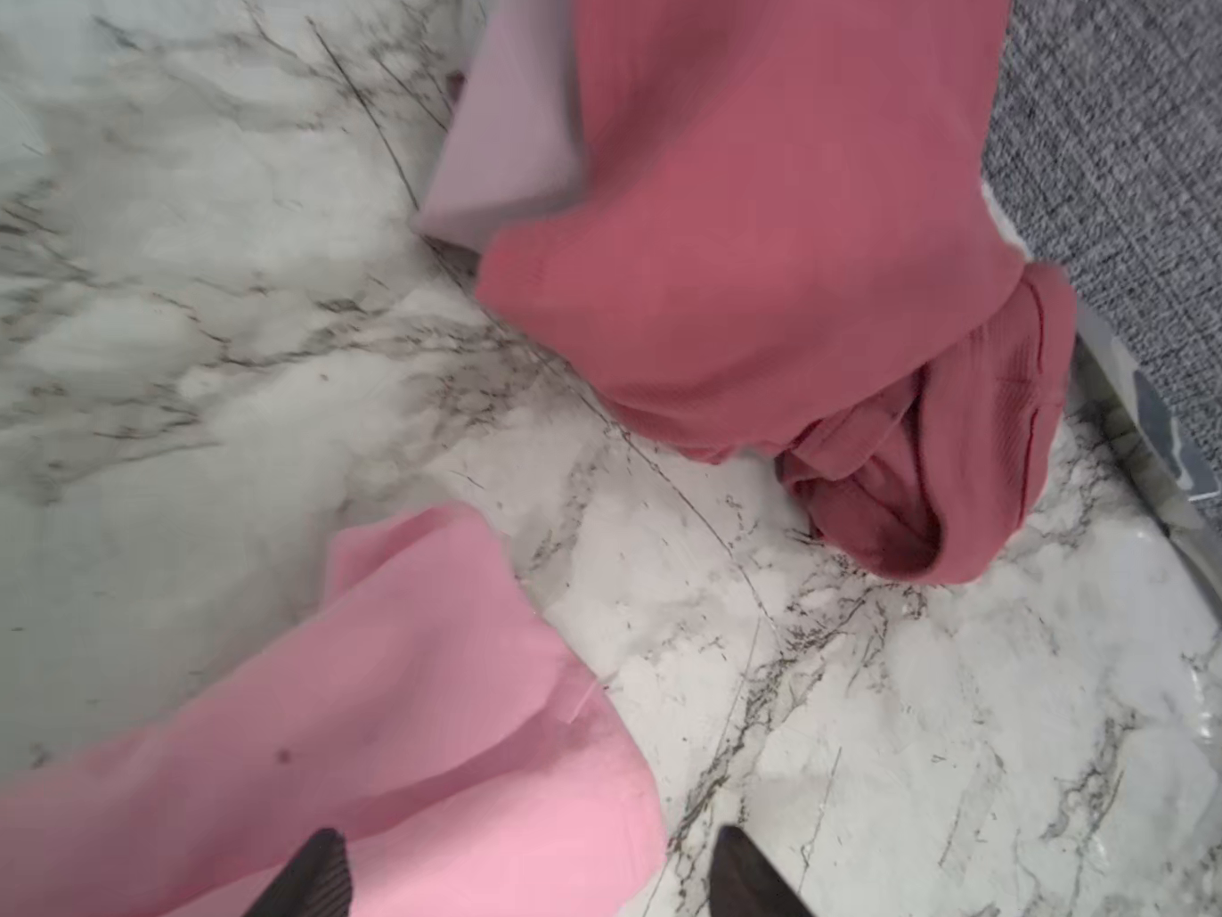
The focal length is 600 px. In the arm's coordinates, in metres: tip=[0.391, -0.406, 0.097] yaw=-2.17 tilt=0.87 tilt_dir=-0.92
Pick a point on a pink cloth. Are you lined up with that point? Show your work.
Pink cloth: pixel (312, 785)
Spot straight below the gripper: (438, 827)
Error right in the image ≈ -0.029 m
Error up in the image ≈ 0.008 m
Image right, in the arm's axes = (cos(yaw), sin(yaw)) = (cos(-2.17), sin(-2.17)) = (-0.564, -0.826)
Image up, in the arm's axes = (-sin(yaw), cos(yaw)) = (0.826, -0.564)
Move = error right · image right + error up · image up = -0.029 · (-0.564, -0.826) + 0.008 · (0.826, -0.564) = (0.023, 0.019) m
Target = tip + move = (0.391, -0.406) + (0.023, 0.019) = (0.414, -0.387) m
Distance to move = √(0.023² + 0.019²) = 0.030 m
Lined up (within 0.02 m)? 0.030 ≥ 0.02, so no
